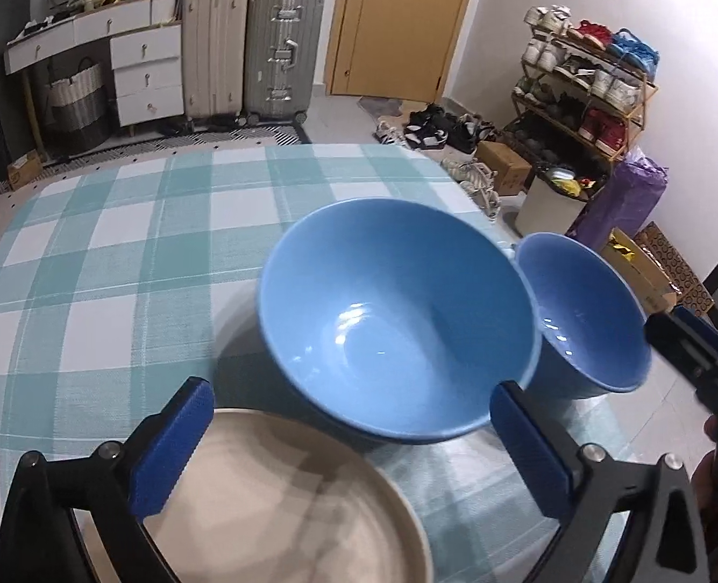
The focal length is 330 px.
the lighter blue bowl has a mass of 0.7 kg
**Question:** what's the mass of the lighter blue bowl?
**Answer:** the lighter blue bowl has a mass of 0.7 kg.

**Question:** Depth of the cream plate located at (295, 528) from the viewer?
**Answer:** About 183 millimeters.

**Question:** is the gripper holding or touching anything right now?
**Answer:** doesn't look like it's holding anything

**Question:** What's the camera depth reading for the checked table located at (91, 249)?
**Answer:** 305 millimeters from the camera.

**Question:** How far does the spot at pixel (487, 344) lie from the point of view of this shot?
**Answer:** That's 257 millimeters.

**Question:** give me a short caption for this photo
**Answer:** a robot gripper hovers over tableware on a checked tablecloth in a lived-in room.

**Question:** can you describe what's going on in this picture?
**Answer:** a gripper with blue pads is reaching over a table with a teal and white checked cloth, where there are two blue bowls and a beige plate. behind the table there's a wooden door, a couple of suitcases, a white set of drawers and a rack full of shoes. more shoes, some boxes and a purple bag are on the floor nearby.

